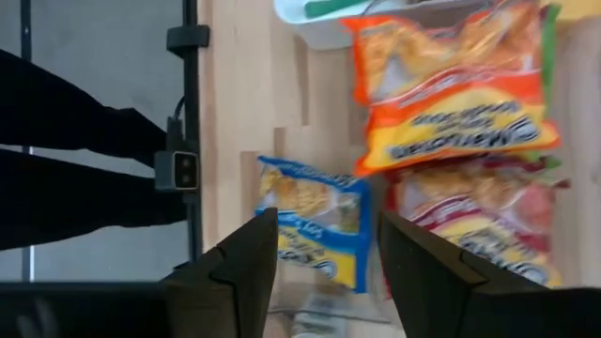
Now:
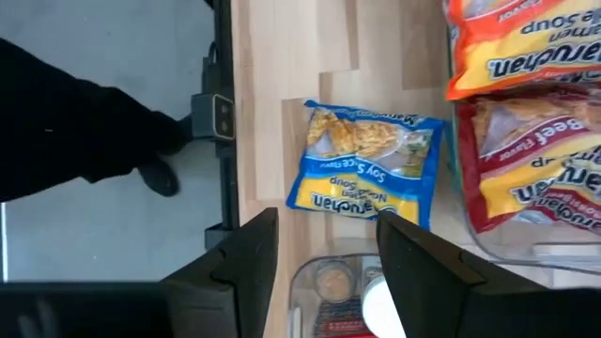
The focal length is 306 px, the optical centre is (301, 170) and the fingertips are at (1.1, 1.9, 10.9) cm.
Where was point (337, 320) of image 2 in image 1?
out of view
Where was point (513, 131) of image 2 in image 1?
[421, 205]
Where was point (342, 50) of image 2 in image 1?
[294, 106]
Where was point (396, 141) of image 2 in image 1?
[329, 202]
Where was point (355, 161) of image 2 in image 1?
[295, 218]
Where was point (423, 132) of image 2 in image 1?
[352, 195]
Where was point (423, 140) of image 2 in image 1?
[352, 202]
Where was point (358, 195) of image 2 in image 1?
[300, 248]
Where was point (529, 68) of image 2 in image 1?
[428, 150]
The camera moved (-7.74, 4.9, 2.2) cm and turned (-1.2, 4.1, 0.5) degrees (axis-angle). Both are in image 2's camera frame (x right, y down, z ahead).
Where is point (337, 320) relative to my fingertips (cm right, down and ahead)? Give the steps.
Same point in image 1: out of view, so can't triangulate
Estimated depth ≈ 26.6 cm
Right of the camera = (x − centre x) × depth ÷ focal length = (337 − 301) × 26.6 ÷ 306 = 3.1 cm
Down from the camera = (y − centre y) × depth ÷ focal length = (320 − 170) × 26.6 ÷ 306 = 13.0 cm
Offset = (right, down, depth) − fingertips = (3.1, 13.0, 26.6) − (1.1, 1.9, 10.9) = (2.0, 11.1, 15.7) cm
Between the fingers? no
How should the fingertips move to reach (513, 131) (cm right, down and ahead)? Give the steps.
Same point in image 1: (421, 205)
Lens distortion: small
With the camera's turn undone = (421, 205) rotated by (1.2, -4.1, -0.5) degrees = (396, 197)
Parallax in x = 396 − 513 = -117 px
Pixels from centre = 396 − 301 = 95 px
Depth = (focal length × move right − pixels from centre × move ahead) ÷ parallax = (306 × (-7.74) − 95 × 2.2) ÷ (-117) = (-2368.44 − 209) ÷ (-117) = -2577.44 ÷ (-117) = 22.0 cm
Right of the camera ≈ 15.4 cm
Down from the camera ≈ -2.8 cm
Offset = (right, down, depth) − fingertips = (15.4, -2.8, 22.0) − (1.1, 1.9, 10.9) = (14.3, -4.7, 11.1) cm
Between the fingers? no
